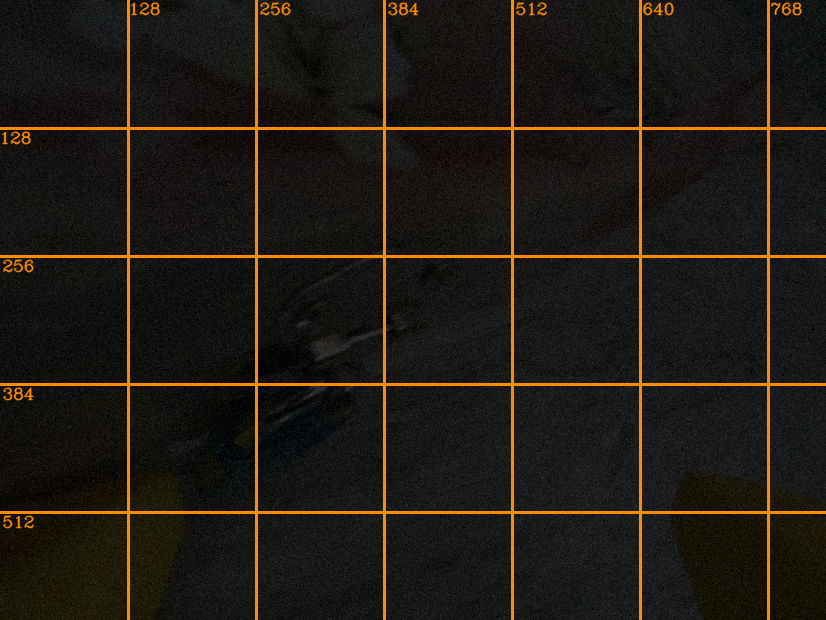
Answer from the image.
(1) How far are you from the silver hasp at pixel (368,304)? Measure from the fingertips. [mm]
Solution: ~47 mm
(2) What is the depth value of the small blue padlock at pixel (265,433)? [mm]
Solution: ~84 mm
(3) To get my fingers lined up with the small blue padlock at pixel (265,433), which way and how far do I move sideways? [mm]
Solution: Left 27 mm
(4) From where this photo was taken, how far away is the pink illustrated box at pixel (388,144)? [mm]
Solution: ~54 mm
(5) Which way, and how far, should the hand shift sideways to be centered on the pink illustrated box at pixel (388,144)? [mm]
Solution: Left 4 mm
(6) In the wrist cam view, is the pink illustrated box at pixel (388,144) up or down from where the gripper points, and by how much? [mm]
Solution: Up 64 mm
